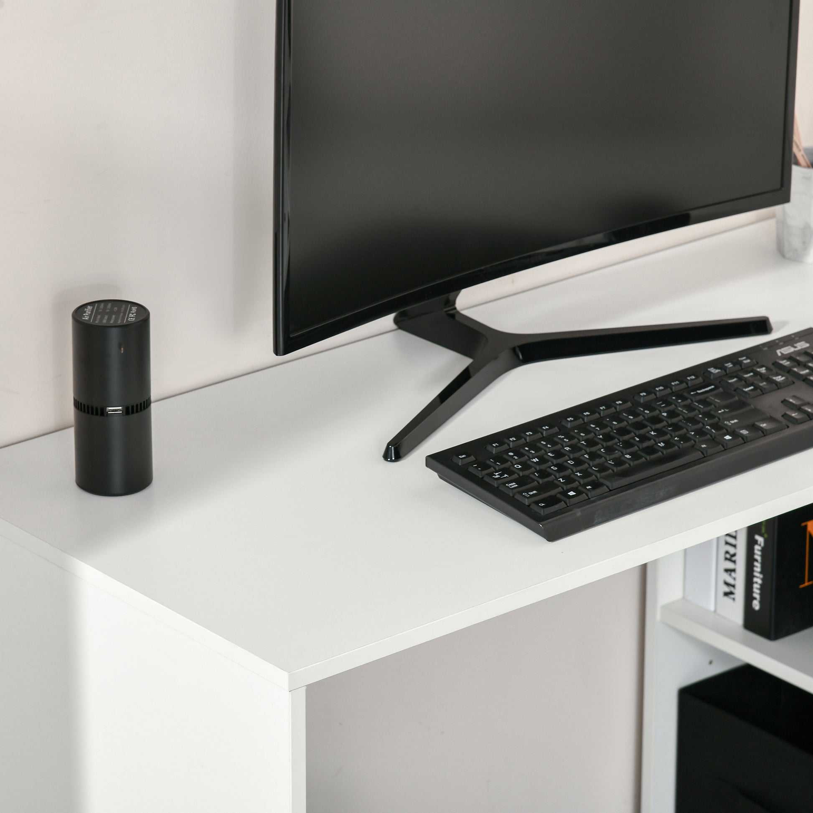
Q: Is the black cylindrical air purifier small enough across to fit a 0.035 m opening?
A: no
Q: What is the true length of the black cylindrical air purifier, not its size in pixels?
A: 0.17 m
